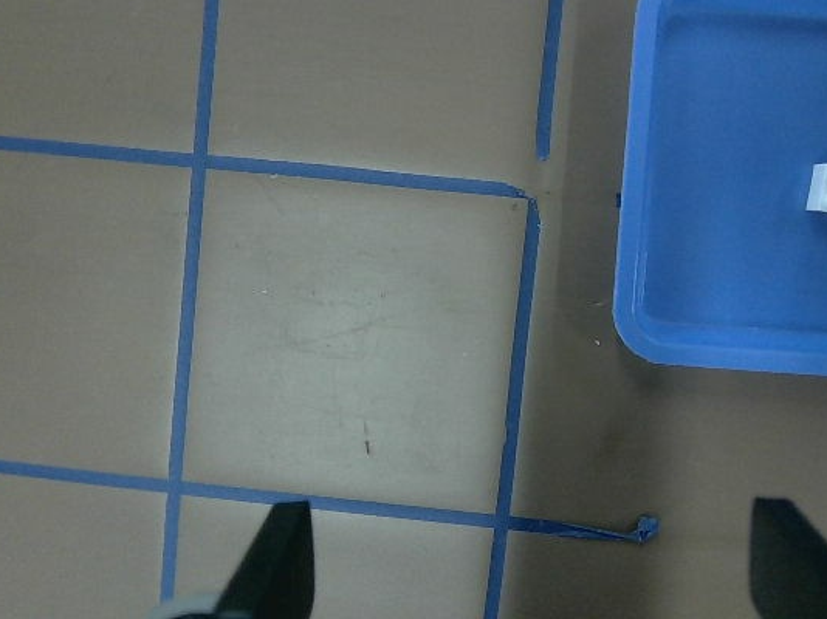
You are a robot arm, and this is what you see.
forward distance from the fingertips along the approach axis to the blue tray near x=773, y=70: 34.8 cm
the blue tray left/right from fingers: right by 18.9 cm
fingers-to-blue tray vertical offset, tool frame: up by 14.5 cm
